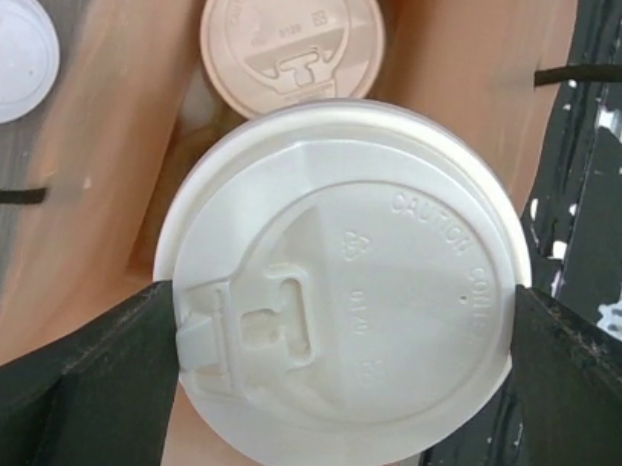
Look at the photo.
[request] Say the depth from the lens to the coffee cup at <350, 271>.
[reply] It's about 5.6 inches away.
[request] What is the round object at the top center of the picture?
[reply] A beige plastic drink lid
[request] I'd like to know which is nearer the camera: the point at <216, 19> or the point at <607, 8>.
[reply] The point at <216, 19>, I think.
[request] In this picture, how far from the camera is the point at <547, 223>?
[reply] 17.5 inches.
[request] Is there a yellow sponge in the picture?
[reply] No, there is no yellow sponge in view.
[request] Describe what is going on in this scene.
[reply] Dark gripper fingers reach in from both sides around a large white plastic drink lid. Behind it is an open orange-brown container, possibly a bag, with a beige lid inside. A dark, shiny surface is visible on the right, and part of another round white object is at the upper left.
